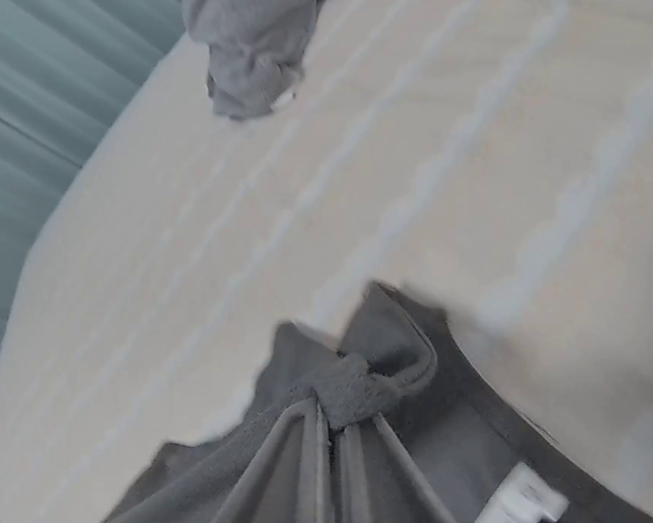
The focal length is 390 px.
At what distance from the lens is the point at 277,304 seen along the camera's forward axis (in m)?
0.24

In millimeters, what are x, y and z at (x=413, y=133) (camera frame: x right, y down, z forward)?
(53, -76, 224)

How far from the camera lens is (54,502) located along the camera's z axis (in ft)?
1.13

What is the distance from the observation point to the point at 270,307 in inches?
9.68

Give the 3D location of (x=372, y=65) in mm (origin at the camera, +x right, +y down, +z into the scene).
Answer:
(36, -151, 281)

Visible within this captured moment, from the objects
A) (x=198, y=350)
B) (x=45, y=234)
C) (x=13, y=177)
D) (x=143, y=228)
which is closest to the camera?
(x=198, y=350)

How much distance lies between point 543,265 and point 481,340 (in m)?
0.04

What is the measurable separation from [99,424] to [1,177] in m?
1.58

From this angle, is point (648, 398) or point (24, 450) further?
point (24, 450)

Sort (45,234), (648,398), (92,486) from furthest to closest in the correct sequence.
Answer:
(45,234), (92,486), (648,398)

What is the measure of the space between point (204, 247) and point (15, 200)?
1.65m

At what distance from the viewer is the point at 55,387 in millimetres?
463

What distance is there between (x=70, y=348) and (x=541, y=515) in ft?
1.82

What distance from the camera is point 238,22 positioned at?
33.5cm

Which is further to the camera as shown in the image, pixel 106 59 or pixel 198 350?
pixel 106 59

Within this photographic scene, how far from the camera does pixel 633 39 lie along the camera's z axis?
5.67 inches

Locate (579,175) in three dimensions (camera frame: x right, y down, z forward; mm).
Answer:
(109, -34, 148)

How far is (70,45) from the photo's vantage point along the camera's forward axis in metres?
1.15

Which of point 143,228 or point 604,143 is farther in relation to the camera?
point 143,228

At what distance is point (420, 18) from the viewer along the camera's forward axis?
26.6cm

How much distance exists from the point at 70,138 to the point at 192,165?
4.340 ft

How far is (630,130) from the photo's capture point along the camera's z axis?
0.14 metres

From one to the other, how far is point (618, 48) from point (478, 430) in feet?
0.61
